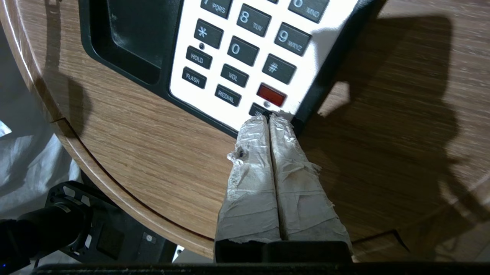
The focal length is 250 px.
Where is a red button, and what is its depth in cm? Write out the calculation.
Pixel: (271, 94)
Edge pixels: (259, 89), (283, 101)
Span in pixels = √((283 - 259)² + (101 - 89)²) = 27 px
True span ≈ 1.4 cm
Distance = focal length · true span / span in pixels = 250 · 1.4 / 27 = 13.0 cm
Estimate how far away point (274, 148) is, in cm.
10.1
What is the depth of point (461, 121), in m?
0.128
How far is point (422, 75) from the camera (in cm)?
12.7
